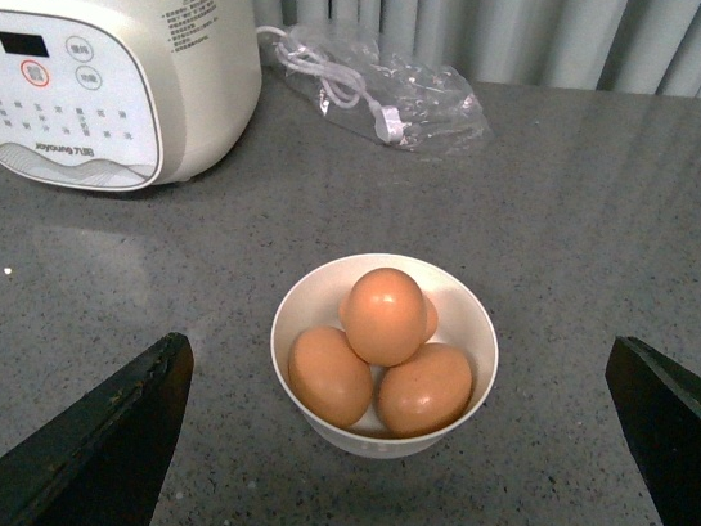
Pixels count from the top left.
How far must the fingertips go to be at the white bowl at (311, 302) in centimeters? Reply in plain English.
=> Approximately 20.1 cm.
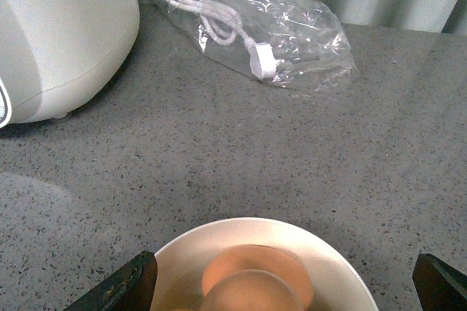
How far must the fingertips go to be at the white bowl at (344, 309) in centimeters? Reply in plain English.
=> Approximately 7.1 cm.
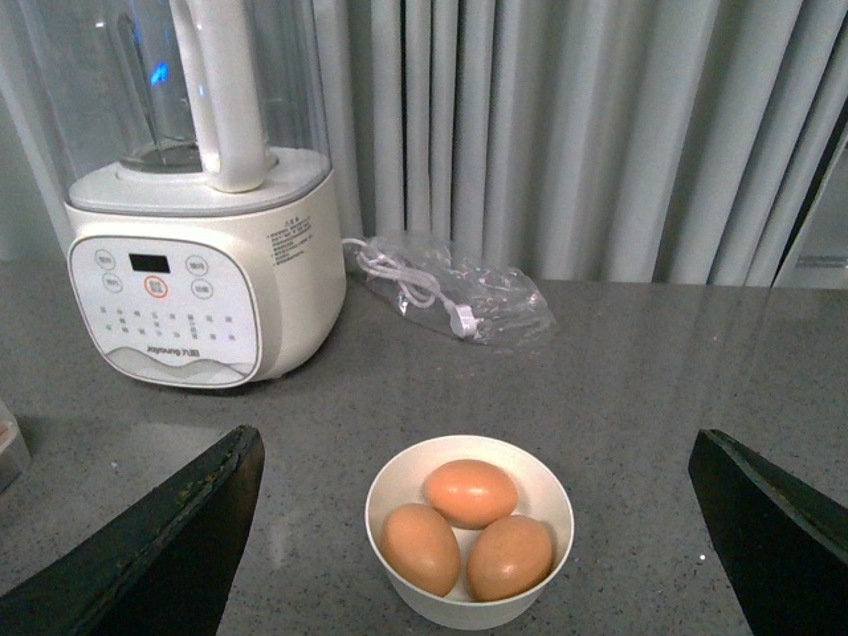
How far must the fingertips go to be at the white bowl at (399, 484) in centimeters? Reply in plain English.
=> Approximately 24.7 cm.
